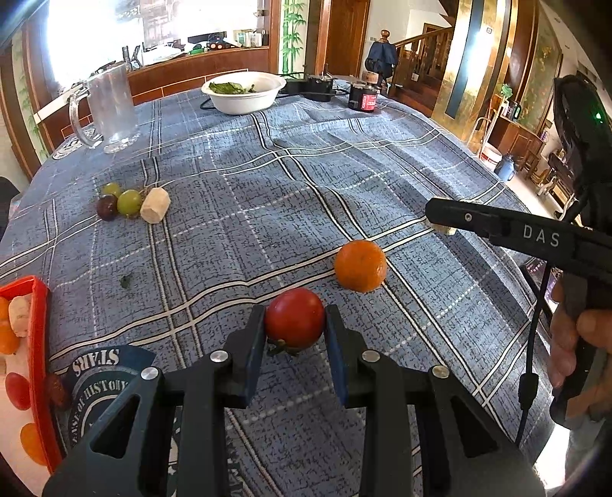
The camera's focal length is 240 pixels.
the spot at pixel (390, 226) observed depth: 20.6 cm
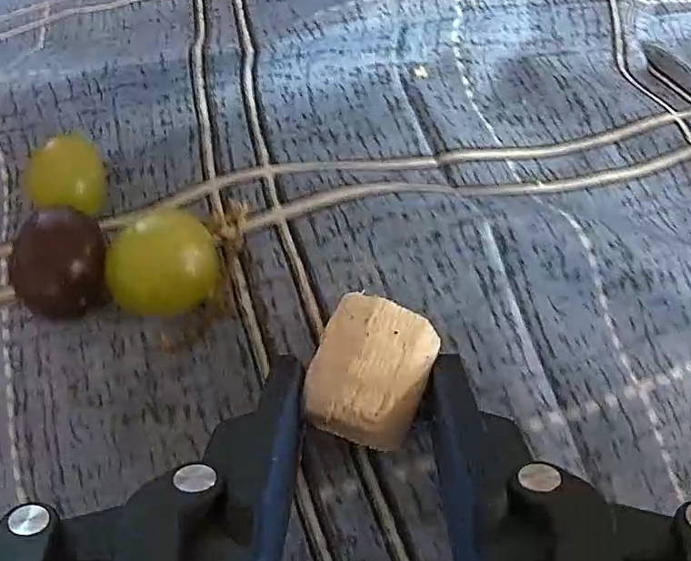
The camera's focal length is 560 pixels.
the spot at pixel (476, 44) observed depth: 18.0 cm
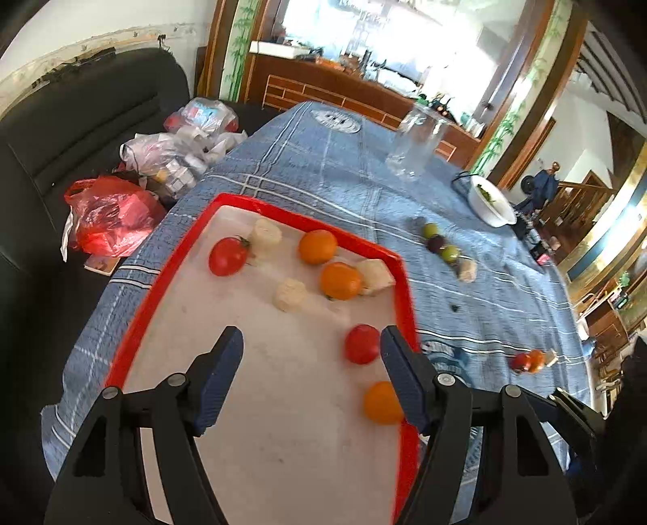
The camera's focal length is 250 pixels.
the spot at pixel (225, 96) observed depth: 117.1 cm
